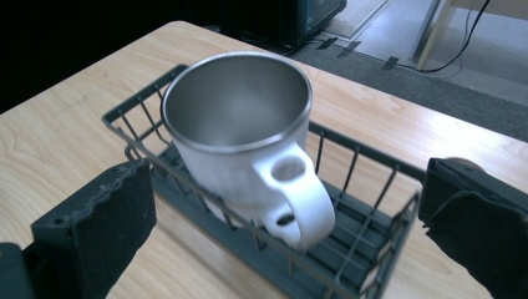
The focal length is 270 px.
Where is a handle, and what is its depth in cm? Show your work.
Location: (299, 221)
Opposite edges: (269, 157), (313, 245)
Size in the image = √((313 - 269)² + (245 - 157)²) = 98 px
Actual size ≈ 5.1 cm
Distance from the camera = focal length × actual size / size in the image = 270 × 5.1 / 98 = 14.1 cm
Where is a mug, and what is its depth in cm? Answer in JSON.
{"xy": [237, 100], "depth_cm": 20.1}
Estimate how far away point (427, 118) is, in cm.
33.1
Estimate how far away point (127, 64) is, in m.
0.454
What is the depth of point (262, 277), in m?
0.229
